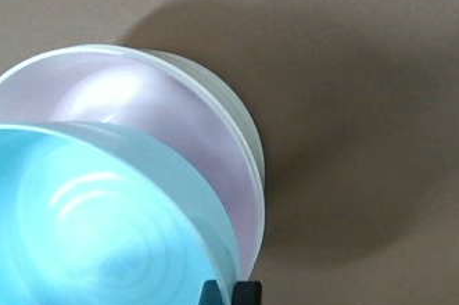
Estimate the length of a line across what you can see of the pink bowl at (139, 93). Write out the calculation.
Actual size ≈ 10.6 cm
Edges: (22, 61), (264, 196)
Apparent size = sqrt((264 - 22)^2 + (196 - 61)^2) = 277 px
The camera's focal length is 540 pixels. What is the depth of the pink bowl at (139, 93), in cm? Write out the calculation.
Distance from the camera = focal length * actual size / apparent size = 540 * 10.6 / 277 = 20.7 cm
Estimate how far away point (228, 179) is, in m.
0.222
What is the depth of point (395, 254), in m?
0.227
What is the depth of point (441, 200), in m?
0.215
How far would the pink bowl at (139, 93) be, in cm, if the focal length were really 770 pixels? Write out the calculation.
Distance from the camera = focal length * actual size / apparent size = 770 * 10.6 / 277 = 29.5 cm
